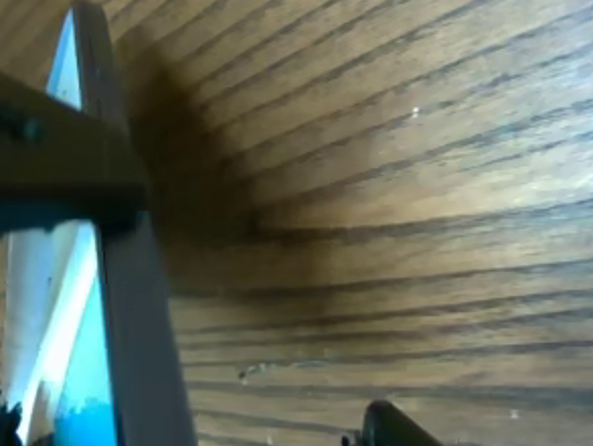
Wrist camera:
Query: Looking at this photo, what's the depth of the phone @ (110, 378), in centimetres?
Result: Roughly 6.7 cm.
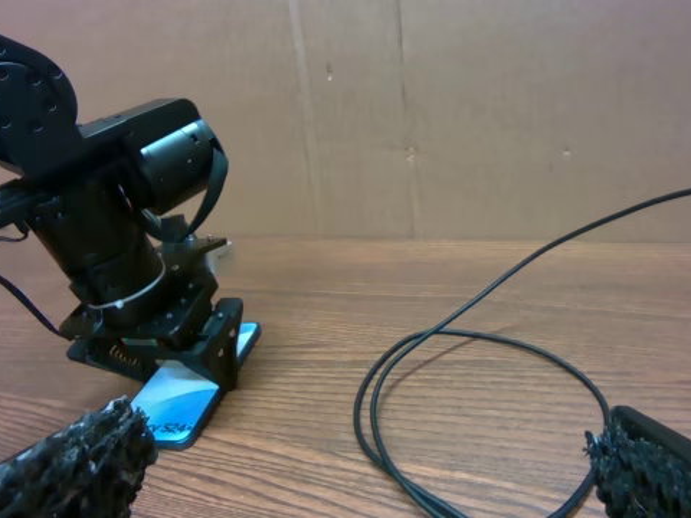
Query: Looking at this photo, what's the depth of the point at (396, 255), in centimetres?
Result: Roughly 60.6 cm.
